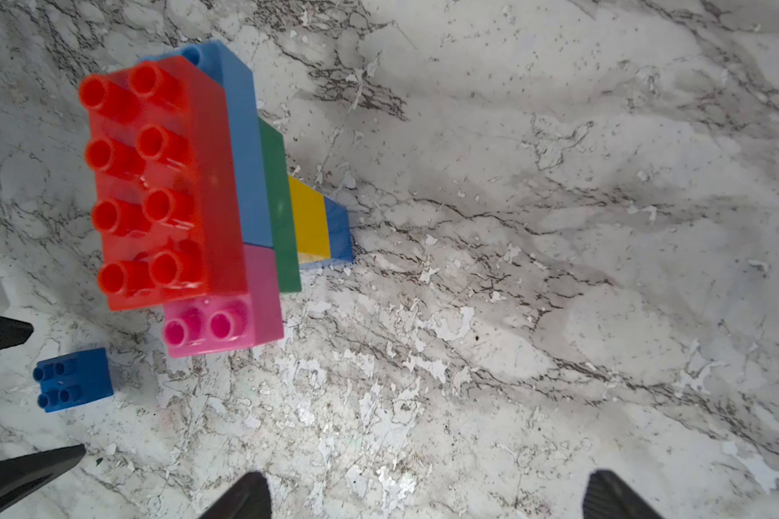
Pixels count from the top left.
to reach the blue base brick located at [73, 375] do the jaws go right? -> No
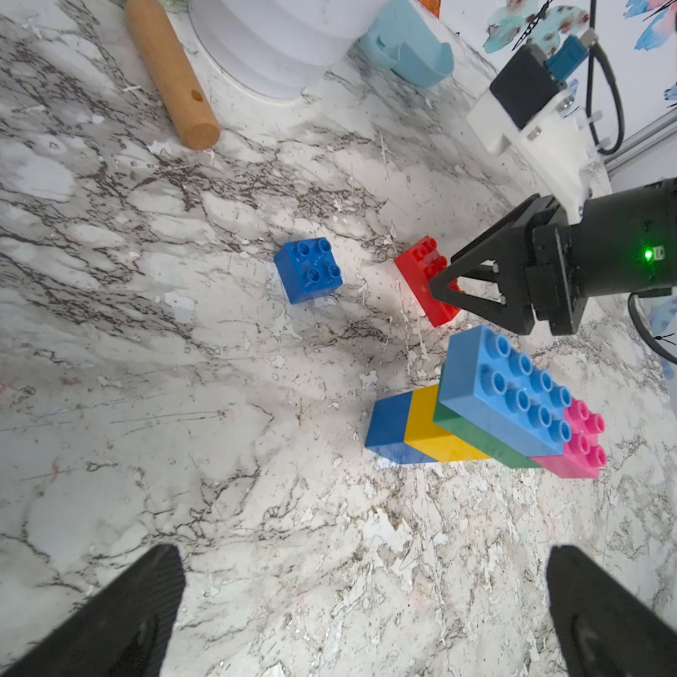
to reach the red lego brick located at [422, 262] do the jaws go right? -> Yes
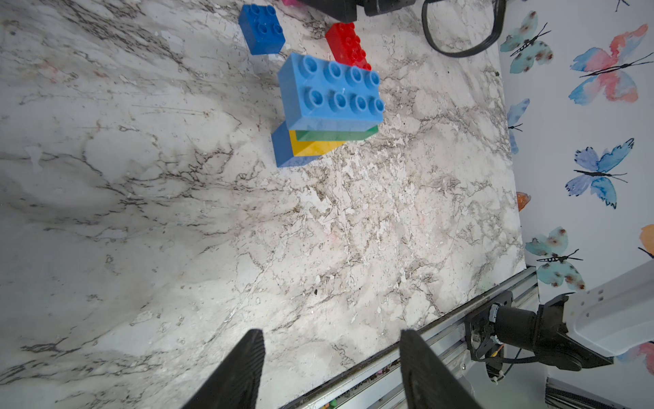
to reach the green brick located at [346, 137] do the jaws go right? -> Yes
